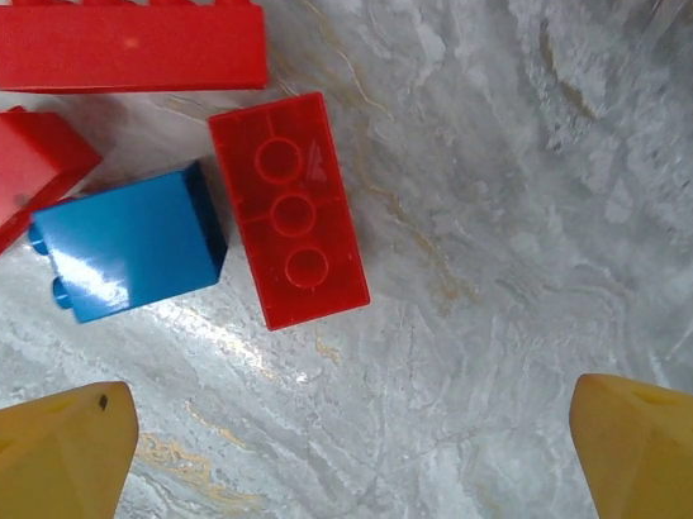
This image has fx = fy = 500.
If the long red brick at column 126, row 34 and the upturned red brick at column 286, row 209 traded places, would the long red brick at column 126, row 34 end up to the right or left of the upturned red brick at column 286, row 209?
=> right
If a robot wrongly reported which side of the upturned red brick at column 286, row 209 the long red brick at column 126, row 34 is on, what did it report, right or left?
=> right
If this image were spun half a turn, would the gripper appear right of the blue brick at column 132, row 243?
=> no
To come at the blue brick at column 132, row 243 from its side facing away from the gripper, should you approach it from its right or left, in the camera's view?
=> left
